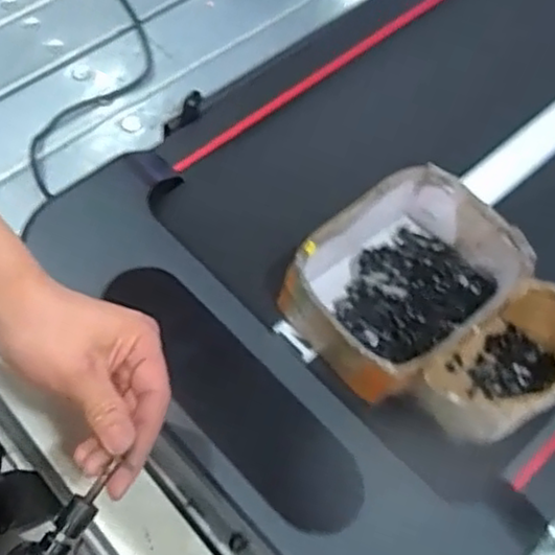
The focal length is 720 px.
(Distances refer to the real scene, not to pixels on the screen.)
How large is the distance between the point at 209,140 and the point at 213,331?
24.4 centimetres

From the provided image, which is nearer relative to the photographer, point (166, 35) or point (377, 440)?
point (377, 440)

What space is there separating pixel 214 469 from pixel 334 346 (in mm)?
143

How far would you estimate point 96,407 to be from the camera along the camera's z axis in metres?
0.409

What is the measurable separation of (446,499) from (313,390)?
131 millimetres

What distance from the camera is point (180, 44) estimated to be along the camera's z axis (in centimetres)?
92.1

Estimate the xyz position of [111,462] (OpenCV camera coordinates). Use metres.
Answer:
(-0.097, 0.109, 0.409)

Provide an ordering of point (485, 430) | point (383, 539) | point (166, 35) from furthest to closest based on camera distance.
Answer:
point (166, 35)
point (485, 430)
point (383, 539)

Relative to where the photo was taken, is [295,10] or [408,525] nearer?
[408,525]

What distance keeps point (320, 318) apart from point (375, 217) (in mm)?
131

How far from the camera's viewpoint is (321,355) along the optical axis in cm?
62.2

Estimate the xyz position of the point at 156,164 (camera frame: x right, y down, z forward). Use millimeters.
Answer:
(-119, -110, 701)

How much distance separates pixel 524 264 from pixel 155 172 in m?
0.340

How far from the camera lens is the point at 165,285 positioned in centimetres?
61.5

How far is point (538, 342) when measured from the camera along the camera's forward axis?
0.653 m

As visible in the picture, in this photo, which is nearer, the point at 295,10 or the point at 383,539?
the point at 383,539

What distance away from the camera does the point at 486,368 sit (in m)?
0.638

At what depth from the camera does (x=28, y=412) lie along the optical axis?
2.108 feet

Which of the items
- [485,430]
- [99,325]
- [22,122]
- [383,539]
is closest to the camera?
[99,325]

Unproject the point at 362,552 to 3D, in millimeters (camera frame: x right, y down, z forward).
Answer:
(61, 201, 523)

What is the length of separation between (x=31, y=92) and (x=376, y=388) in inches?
21.93

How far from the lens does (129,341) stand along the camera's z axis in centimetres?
42.9

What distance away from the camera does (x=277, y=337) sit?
2.032 feet
